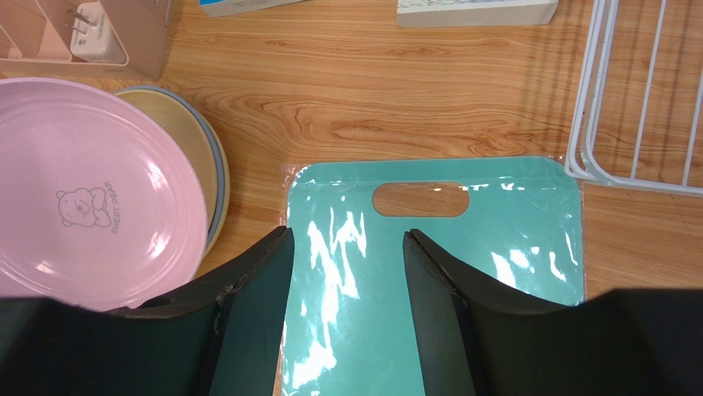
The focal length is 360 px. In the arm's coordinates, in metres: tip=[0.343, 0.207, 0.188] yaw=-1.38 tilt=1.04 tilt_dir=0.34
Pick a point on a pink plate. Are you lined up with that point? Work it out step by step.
Pink plate: at (83, 190)
Going straight down, the gripper lands at: (399, 241)
Gap right in the picture ≈ -0.231 m
Gap up in the picture ≈ 0.040 m
Picture right, in the arm's axes = (cos(yaw), sin(yaw)) = (cos(-1.38), sin(-1.38)) = (0.190, -0.982)
Picture up, in the arm's axes = (-sin(yaw), cos(yaw)) = (0.982, 0.190)
Move = gap right × picture right + gap up × picture up = -0.231 × (0.190, -0.982) + 0.040 × (0.982, 0.190) = (-0.005, 0.234) m
New position = tip + move = (0.343, 0.207) + (-0.005, 0.234) = (0.338, 0.441) m
Length of the move = √((-0.005)² + 0.234²) = 0.234 m
Lined up (within 0.02 m)? 0.234 ≥ 0.02, so no
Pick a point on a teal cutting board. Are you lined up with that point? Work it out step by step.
Teal cutting board: at (366, 293)
Going straight down, the gripper lands at: (399, 241)
Gap right in the picture ≈ -0.031 m
Gap up in the picture ≈ -0.047 m
Picture right, in the arm's axes = (cos(yaw), sin(yaw)) = (cos(-1.38), sin(-1.38)) = (0.190, -0.982)
Picture up, in the arm's axes = (-sin(yaw), cos(yaw)) = (0.982, 0.190)
Move = gap right × picture right + gap up × picture up = -0.031 × (0.190, -0.982) + (-0.047) × (0.982, 0.190) = (-0.052, 0.022) m
New position = tip + move = (0.343, 0.207) + (-0.052, 0.022) = (0.291, 0.229) m
Length of the move = √((-0.052)² + 0.022²) = 0.056 m
Lined up (within 0.02 m)? 0.056 ≥ 0.02, so no
